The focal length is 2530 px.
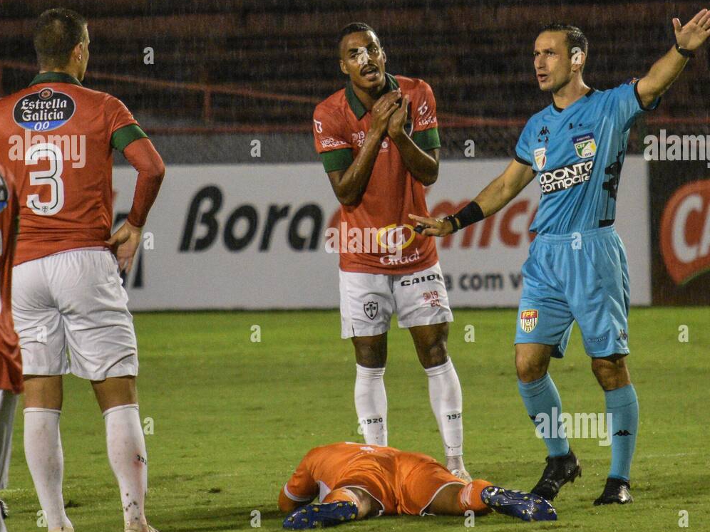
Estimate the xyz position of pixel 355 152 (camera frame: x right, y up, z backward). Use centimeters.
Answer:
(0, 57, -1275)

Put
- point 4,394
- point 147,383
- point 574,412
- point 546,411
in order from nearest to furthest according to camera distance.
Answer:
point 4,394 → point 546,411 → point 574,412 → point 147,383

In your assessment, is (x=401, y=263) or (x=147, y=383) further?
(x=147, y=383)

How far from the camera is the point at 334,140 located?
501 inches

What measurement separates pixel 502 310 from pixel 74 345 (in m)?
18.9

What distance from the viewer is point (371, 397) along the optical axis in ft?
41.3

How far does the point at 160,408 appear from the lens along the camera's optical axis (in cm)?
1775

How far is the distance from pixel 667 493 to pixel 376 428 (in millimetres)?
1607

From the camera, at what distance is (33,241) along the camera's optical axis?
9.89m

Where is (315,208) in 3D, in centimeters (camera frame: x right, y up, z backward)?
(-45, 65, -2869)

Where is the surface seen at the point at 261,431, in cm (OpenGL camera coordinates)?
(-59, -103, -1580)

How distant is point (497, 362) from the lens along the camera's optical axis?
21.7 metres

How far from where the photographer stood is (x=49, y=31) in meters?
9.88

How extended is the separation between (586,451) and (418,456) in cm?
317

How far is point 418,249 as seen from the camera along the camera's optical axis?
12867 mm

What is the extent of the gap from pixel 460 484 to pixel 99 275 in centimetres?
200

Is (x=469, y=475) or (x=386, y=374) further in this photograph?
(x=386, y=374)

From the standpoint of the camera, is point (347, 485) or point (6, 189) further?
point (347, 485)

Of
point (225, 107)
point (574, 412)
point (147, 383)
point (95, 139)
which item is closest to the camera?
point (95, 139)

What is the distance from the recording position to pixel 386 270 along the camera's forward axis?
1278cm

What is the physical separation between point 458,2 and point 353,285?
27226 mm

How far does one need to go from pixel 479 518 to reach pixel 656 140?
757 inches

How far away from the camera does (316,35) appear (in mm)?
39546
